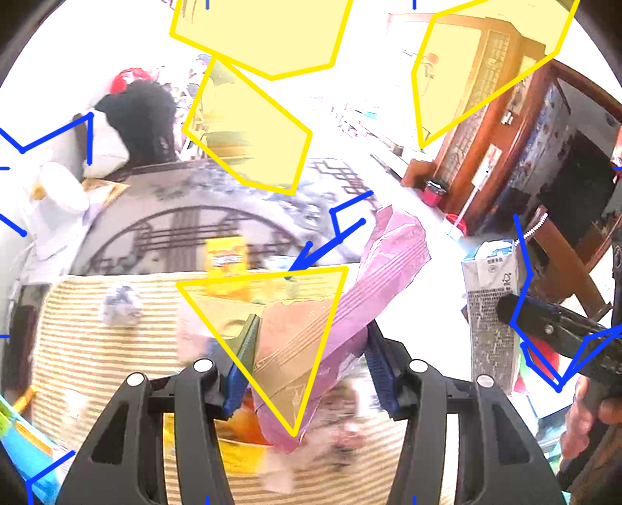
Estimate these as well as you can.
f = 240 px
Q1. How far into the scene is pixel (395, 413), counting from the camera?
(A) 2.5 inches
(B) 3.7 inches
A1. A

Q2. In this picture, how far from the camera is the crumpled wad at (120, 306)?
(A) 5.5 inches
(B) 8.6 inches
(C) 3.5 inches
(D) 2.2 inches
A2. B

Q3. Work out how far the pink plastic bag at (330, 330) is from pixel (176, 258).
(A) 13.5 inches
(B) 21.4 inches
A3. A

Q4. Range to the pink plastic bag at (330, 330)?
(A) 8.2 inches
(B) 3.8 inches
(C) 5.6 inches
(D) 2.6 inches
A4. B

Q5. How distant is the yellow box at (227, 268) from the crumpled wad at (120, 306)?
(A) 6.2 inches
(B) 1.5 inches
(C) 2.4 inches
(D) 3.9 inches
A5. A

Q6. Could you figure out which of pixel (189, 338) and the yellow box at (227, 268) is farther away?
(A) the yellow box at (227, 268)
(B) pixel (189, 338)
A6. A

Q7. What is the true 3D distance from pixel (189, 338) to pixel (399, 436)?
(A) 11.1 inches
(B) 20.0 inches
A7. A

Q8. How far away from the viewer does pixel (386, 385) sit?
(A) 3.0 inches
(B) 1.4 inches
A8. A

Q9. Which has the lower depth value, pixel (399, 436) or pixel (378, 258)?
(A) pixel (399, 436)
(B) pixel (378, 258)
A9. B

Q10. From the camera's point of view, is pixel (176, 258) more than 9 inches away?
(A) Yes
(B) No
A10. A

